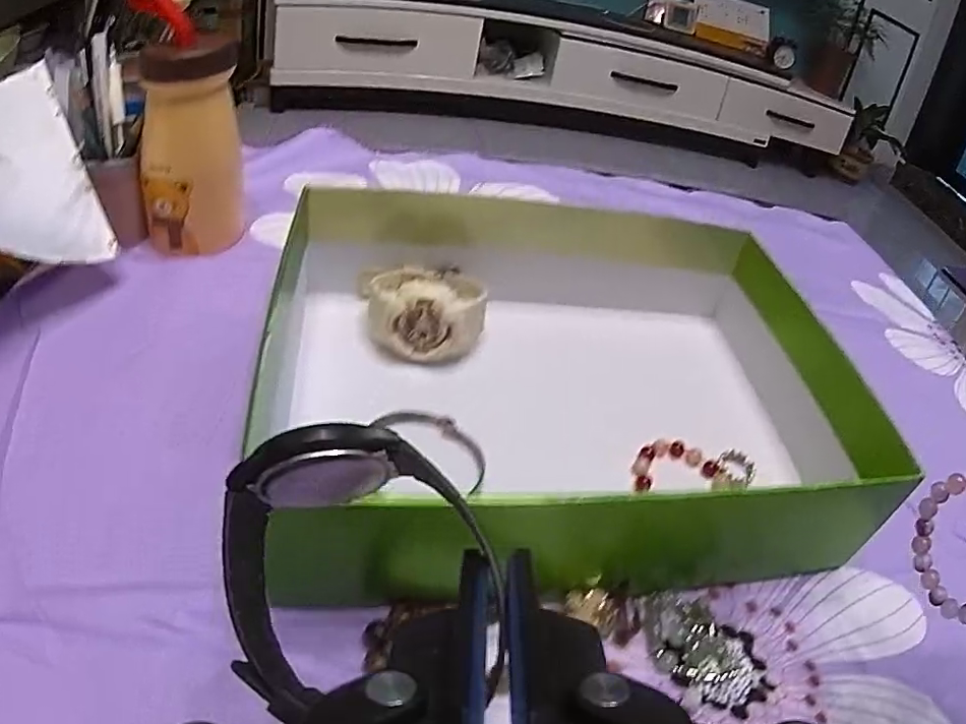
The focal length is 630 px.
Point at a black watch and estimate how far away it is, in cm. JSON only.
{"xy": [315, 474], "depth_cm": 12.5}
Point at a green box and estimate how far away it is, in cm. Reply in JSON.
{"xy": [583, 546], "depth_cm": 21.6}
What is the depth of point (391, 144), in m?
1.593
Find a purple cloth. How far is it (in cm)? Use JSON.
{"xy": [86, 474], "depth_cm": 24.5}
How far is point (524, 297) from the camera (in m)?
0.384
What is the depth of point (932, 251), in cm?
198.5
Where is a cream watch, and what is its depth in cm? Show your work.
Position in the image: (427, 311)
Opposite edges: (366, 315), (485, 315)
Size in pixels = 485 - 366 = 119 px
Actual size ≈ 6.3 cm
Depth = focal length · actual size / size in pixels = 630 · 6.3 / 119 = 33.4 cm
